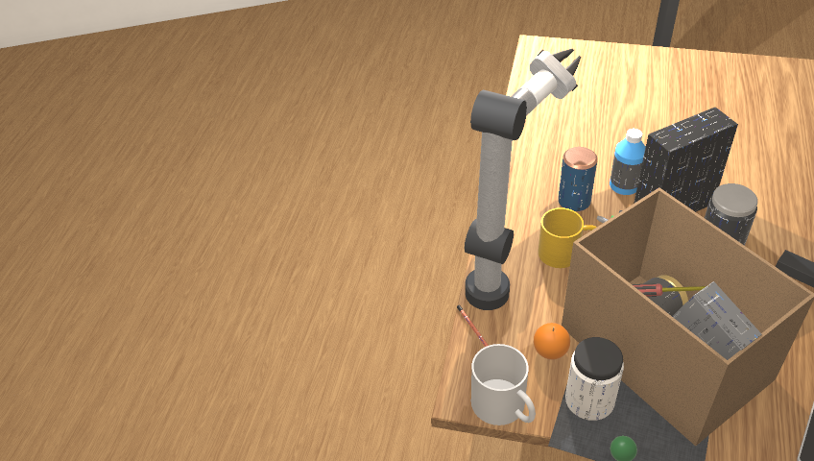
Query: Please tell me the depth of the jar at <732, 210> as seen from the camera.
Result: 1.51 metres
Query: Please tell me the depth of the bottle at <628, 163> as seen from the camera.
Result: 1.66 metres
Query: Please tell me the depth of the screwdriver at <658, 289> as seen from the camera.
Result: 1.39 metres
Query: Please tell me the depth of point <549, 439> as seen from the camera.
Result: 1.34 metres
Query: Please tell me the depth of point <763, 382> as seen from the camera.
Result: 1.35 metres
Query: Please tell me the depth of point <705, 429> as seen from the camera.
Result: 1.29 metres
